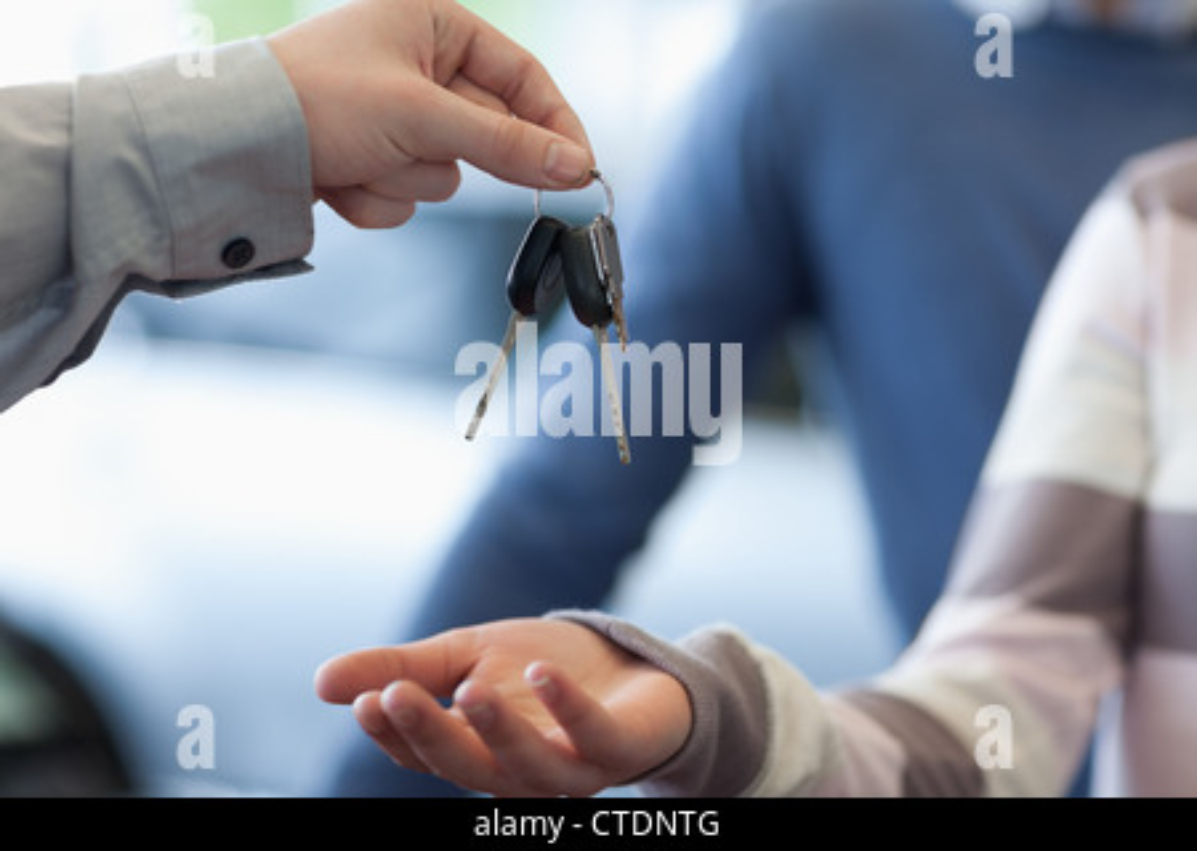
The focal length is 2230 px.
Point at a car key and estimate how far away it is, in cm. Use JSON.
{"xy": [594, 304], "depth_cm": 71.9}
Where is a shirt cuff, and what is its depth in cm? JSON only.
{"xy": [190, 171], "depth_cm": 71.8}
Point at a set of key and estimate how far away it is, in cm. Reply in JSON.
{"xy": [575, 280], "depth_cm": 71.5}
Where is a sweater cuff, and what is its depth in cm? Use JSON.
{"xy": [711, 703], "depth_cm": 78.5}
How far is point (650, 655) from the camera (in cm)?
78.0
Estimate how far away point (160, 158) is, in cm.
71.4
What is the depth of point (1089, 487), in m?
1.061
